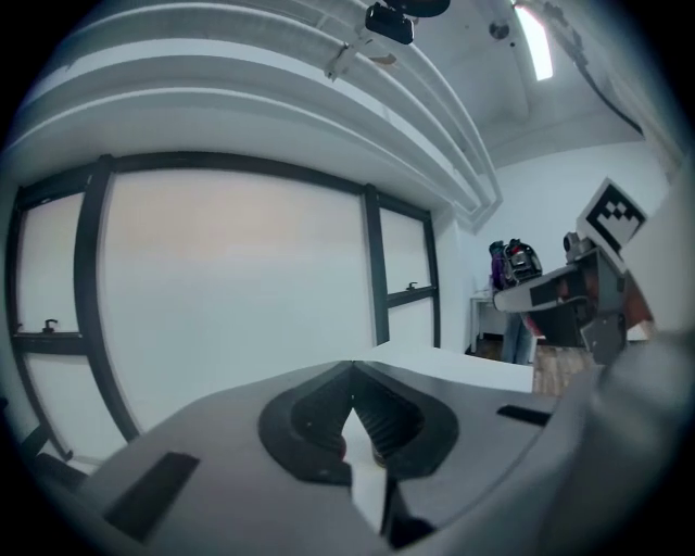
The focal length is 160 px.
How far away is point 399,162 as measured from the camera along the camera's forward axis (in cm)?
104.3

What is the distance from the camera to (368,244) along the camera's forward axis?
122.0 cm

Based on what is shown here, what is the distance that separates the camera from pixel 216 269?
26.58 inches

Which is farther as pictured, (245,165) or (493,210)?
(493,210)

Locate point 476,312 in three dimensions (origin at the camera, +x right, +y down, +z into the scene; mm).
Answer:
(1738, 462, 1887)

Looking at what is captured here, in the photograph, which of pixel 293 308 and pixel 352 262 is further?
pixel 352 262

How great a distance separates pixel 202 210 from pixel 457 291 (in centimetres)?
227.1

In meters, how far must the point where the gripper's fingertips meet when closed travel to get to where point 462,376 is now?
0.569

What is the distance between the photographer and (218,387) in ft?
2.011

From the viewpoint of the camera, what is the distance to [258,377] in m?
0.735

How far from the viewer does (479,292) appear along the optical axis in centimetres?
194.1

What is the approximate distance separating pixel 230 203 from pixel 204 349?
75.9 cm

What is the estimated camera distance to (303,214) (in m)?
0.962

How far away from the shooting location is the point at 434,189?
135.4 centimetres

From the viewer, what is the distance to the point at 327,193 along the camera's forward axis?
3.518ft

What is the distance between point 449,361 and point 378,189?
1343 mm

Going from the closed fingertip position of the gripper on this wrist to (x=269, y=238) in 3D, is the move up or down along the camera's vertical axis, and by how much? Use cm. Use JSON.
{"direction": "up", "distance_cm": 27.5}

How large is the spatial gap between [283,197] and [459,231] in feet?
6.244

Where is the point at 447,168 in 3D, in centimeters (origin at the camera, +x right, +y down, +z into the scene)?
(98.3, -109.2, 130.2)

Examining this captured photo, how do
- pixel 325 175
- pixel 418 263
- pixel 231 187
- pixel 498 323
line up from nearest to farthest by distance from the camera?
pixel 231 187 < pixel 325 175 < pixel 418 263 < pixel 498 323

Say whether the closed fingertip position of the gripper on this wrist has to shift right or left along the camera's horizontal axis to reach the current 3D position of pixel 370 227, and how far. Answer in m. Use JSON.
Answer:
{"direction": "right", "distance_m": 0.157}

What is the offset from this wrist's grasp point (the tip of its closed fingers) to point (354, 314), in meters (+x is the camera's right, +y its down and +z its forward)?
(0.031, 0.197, 1.011)

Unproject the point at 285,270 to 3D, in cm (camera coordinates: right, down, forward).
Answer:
(-35.5, -4.2, 87.4)

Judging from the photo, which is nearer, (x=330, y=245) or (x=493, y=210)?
(x=330, y=245)

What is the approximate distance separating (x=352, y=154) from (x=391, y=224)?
2.324 ft

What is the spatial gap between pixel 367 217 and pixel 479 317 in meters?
2.440

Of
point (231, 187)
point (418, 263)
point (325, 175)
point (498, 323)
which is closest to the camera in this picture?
point (231, 187)
